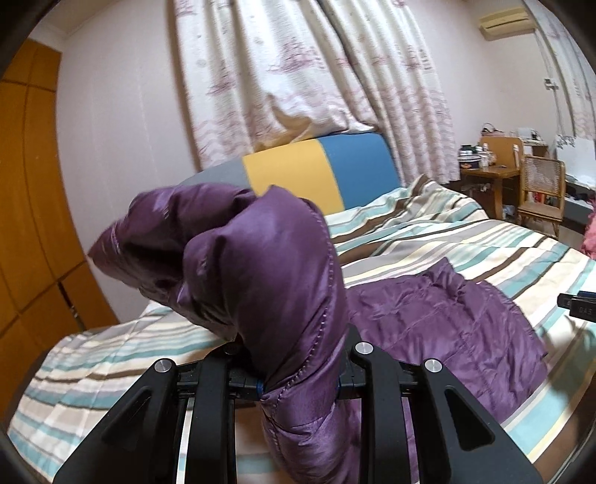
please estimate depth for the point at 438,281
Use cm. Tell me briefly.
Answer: The depth of the point at 438,281 is 33 cm.
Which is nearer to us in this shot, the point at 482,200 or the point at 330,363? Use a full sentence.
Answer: The point at 482,200 and the point at 330,363 differ in depth, and the closer of them is the point at 330,363.
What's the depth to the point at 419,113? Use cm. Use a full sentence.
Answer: The point at 419,113 lies at roughly 111 cm from the camera.
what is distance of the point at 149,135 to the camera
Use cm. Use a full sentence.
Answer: The distance from the camera to the point at 149,135 is 104 cm.
